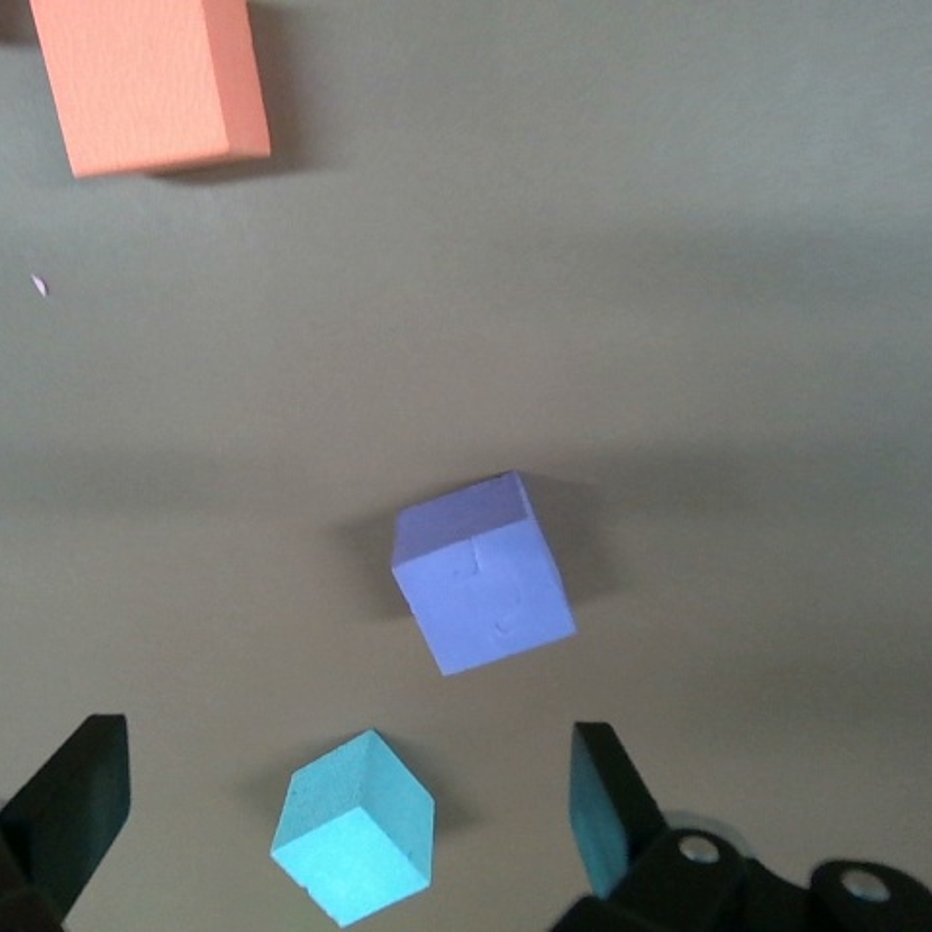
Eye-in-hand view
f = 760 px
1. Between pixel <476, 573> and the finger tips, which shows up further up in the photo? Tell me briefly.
Pixel <476, 573> is further up in the photo.
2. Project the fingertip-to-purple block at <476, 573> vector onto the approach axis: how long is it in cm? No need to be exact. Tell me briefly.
About 14 cm, forward only.
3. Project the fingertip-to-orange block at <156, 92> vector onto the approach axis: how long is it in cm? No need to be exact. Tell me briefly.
About 11 cm, forward only.
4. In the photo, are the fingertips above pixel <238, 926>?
Yes.
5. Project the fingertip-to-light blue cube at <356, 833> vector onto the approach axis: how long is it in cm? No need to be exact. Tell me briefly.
About 19 cm, forward only.
